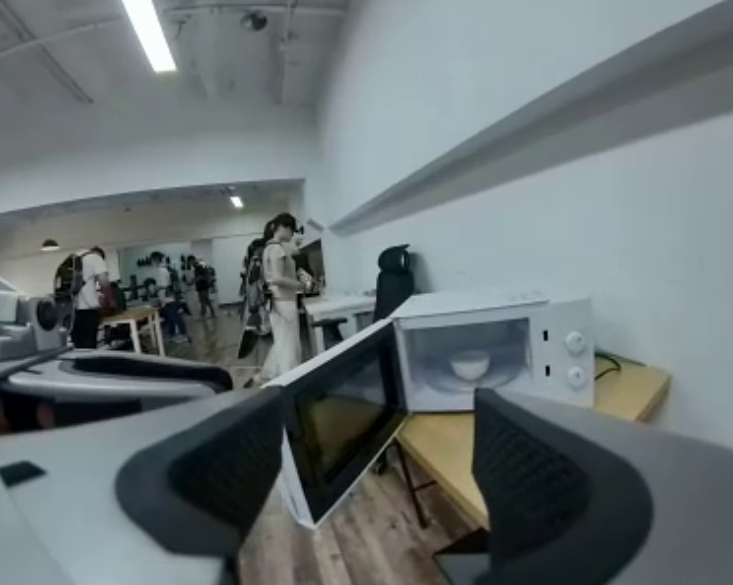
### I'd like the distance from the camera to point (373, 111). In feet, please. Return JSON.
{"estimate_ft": 5.5}

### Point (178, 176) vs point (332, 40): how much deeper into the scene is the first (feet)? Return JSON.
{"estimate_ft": 2.8}

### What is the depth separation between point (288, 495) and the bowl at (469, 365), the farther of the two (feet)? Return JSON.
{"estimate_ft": 1.0}

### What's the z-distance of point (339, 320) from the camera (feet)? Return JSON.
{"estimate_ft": 7.2}

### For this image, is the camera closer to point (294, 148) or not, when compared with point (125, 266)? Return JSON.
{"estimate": true}

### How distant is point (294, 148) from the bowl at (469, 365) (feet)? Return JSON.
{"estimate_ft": 12.3}

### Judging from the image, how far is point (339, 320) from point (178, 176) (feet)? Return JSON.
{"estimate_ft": 9.2}

